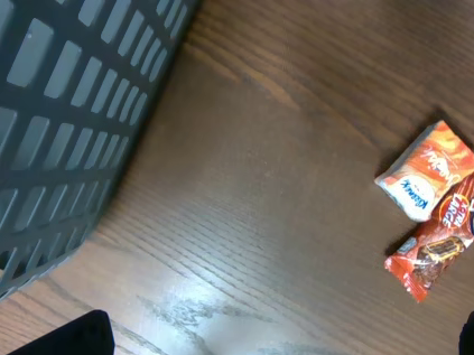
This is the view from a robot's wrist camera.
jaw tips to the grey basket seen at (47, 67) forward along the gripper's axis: 9 centimeters.
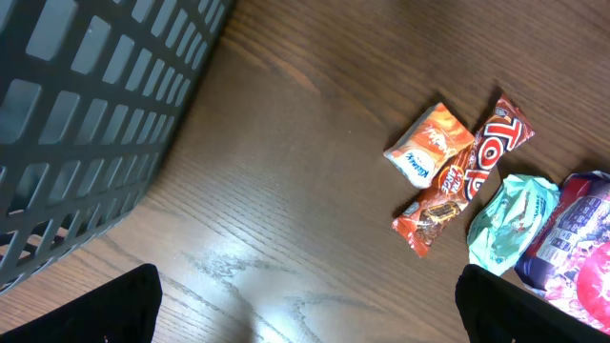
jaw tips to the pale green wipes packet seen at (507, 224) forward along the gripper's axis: 18 centimeters.
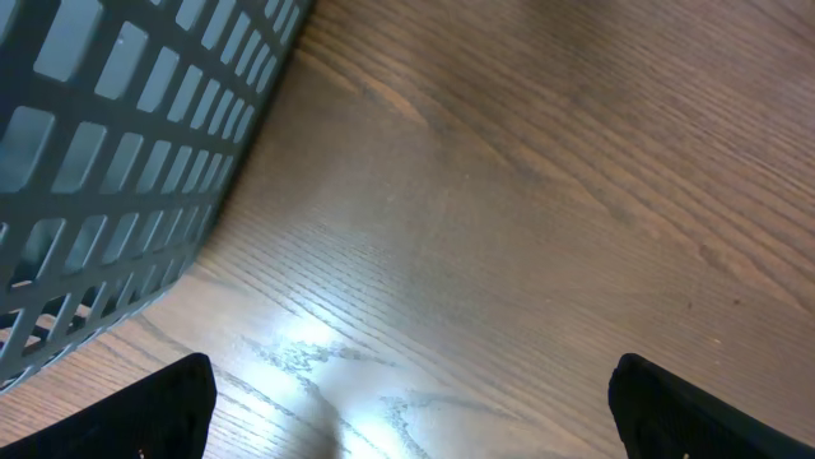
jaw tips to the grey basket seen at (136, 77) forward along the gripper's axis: 9 centimeters.
